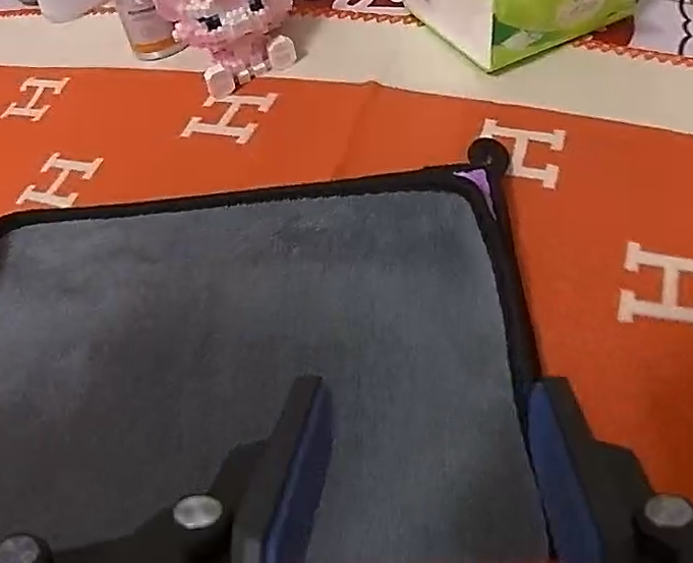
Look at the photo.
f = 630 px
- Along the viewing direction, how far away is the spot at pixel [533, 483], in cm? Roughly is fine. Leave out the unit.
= 21
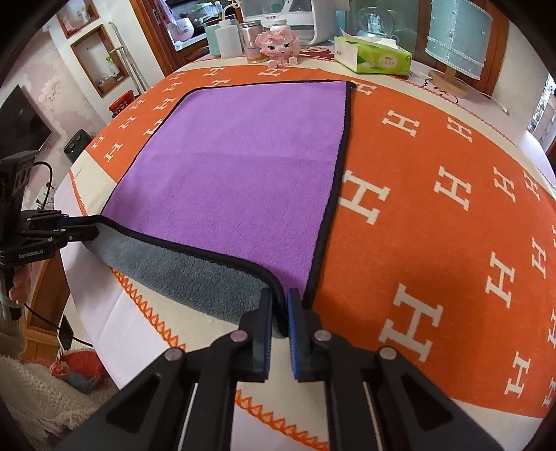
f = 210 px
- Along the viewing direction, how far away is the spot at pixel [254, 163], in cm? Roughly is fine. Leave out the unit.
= 20
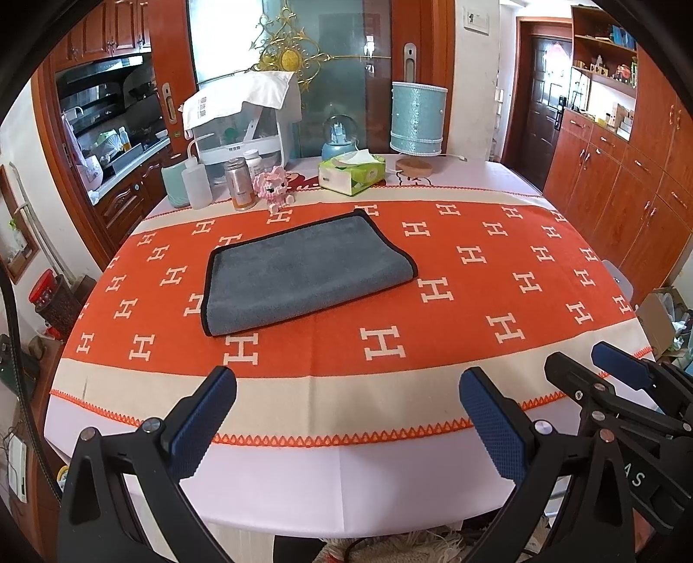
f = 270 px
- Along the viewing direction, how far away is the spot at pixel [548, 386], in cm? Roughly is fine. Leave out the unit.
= 25
